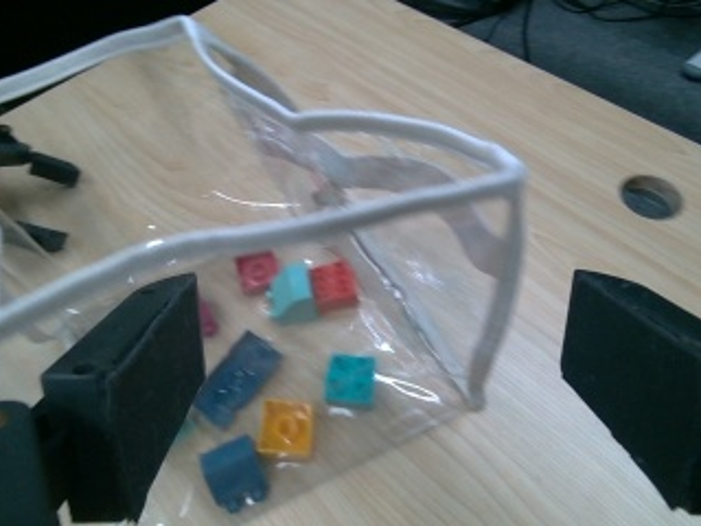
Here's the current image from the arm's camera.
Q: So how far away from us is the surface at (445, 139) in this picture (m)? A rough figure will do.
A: roughly 0.17 m
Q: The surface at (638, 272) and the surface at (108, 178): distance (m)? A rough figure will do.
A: roughly 0.47 m
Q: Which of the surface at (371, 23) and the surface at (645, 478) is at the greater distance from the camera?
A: the surface at (371, 23)
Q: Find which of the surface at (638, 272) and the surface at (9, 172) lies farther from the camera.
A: the surface at (9, 172)
